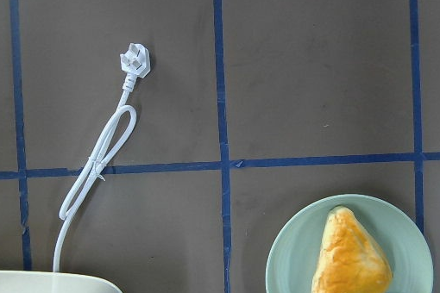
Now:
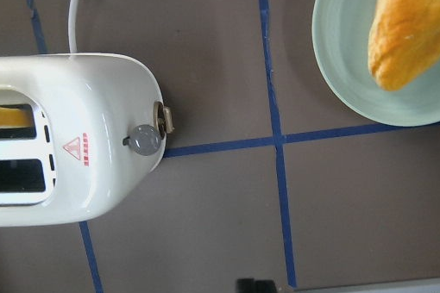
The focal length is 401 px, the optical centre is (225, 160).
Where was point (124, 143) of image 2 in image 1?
out of view
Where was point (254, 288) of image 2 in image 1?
on the gripper
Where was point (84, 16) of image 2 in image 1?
[70, 238]
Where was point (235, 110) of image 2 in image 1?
out of view
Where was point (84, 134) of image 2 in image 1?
out of view
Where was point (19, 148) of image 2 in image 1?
out of view
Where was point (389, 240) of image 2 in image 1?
out of view
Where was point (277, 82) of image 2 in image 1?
out of view
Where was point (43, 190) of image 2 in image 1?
out of view
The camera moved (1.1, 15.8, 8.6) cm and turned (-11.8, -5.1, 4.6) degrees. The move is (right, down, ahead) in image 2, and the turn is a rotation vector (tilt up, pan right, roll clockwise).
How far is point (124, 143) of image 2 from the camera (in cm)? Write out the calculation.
In image 1: out of view, so can't triangulate
Depth by eye ≈ 30.7 cm
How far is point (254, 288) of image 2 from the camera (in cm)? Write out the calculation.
In image 1: it moves with the camera, so can't triangulate
Depth by eye ≈ 14.9 cm
